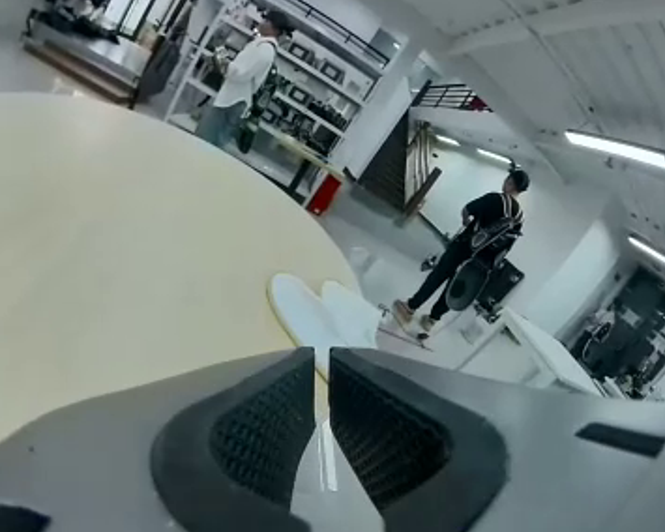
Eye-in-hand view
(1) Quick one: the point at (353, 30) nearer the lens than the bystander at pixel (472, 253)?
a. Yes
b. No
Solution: b. No
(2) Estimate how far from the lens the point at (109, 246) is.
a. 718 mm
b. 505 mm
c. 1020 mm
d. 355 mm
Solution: d. 355 mm
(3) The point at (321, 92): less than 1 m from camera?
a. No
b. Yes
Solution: a. No
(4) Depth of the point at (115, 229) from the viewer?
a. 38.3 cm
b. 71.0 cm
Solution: a. 38.3 cm
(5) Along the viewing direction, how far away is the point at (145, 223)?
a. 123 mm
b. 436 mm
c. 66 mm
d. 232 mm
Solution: b. 436 mm
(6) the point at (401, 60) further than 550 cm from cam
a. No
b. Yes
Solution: a. No
